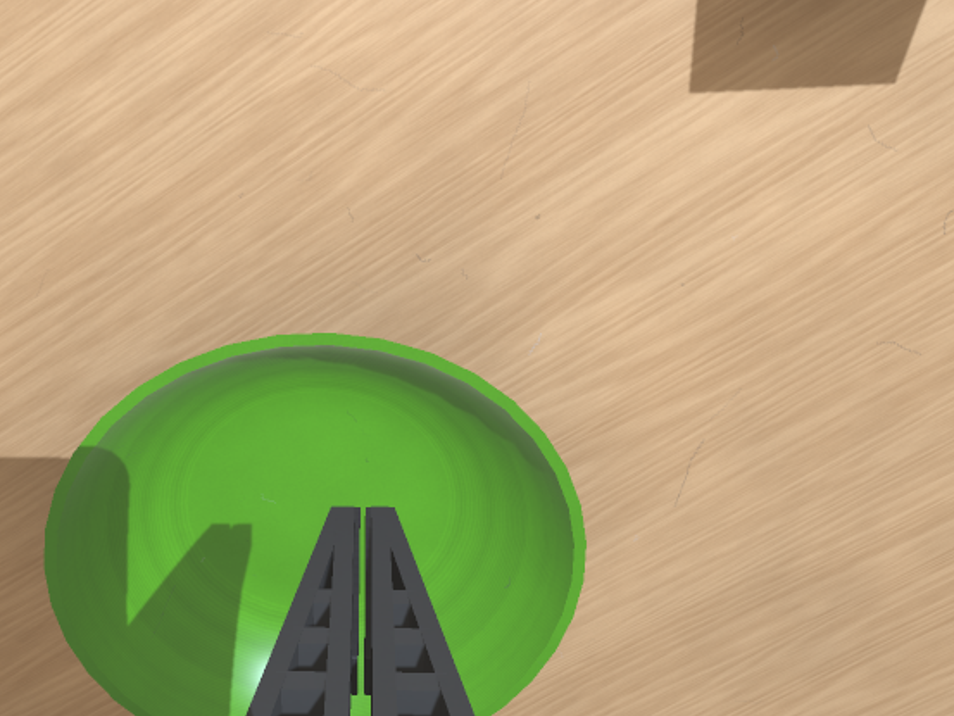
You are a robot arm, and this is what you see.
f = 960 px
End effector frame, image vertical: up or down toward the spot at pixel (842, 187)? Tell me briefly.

Up.

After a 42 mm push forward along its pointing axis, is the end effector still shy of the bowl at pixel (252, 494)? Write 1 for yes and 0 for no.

1

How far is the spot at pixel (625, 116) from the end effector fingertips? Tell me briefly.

My estimate: 127 mm.

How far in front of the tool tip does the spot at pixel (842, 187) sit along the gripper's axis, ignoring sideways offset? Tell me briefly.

Around 106 mm to go.

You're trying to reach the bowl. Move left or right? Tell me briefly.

Left, judging by the image.

